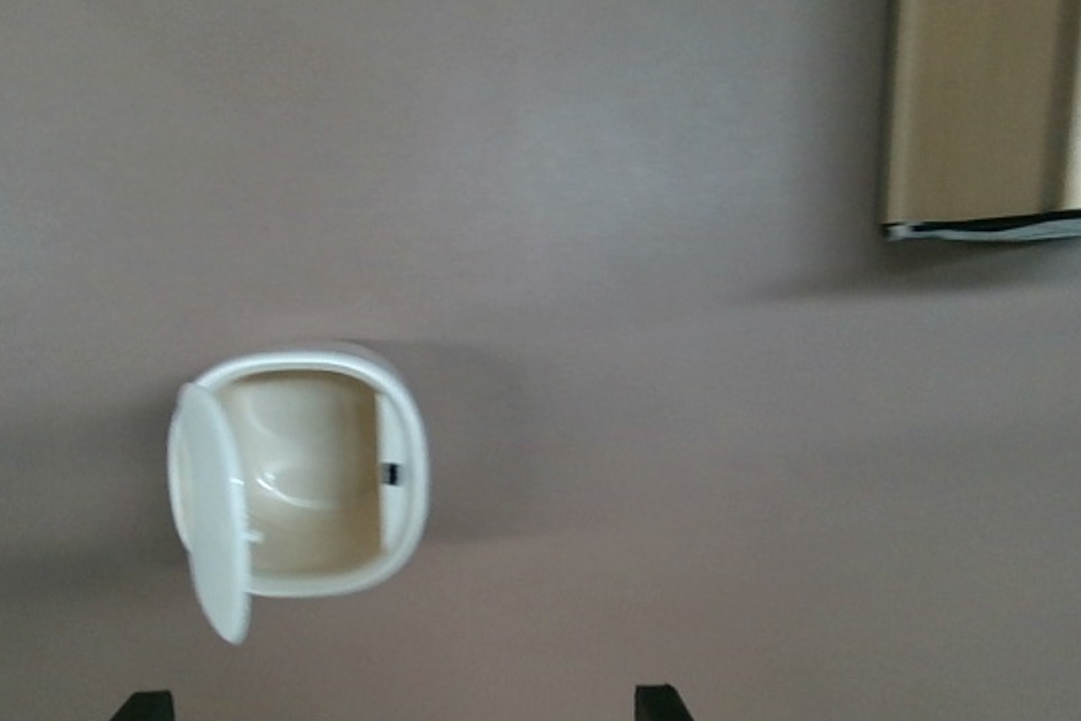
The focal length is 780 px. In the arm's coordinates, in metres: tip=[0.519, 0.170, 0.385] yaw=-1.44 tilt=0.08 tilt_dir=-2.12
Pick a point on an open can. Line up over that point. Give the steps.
Open can: pixel (417, 474)
Where the gripper would land: (416, 430)
Offset right in the image ≈ 0.001 m
Offset up in the image ≈ -0.024 m
Image right, in the arm's axes = (cos(yaw), sin(yaw)) = (cos(-1.44), sin(-1.44)) = (0.130, -0.991)
Image up, in the arm's axes = (-sin(yaw), cos(yaw)) = (0.991, 0.130)
Move = offset right * image right + offset up * image up = 0.001 * (0.130, -0.991) + (-0.024) * (0.991, 0.130) = (-0.024, -0.004) m
Target = tip + move = (0.519, 0.170) + (-0.024, -0.004) = (0.495, 0.166) m
Length of the move = sqrt((-0.024)^2 + (-0.004)^2) = 0.024 m
Already lined up (within 0.02 m)? 0.024 >= 0.02, so no
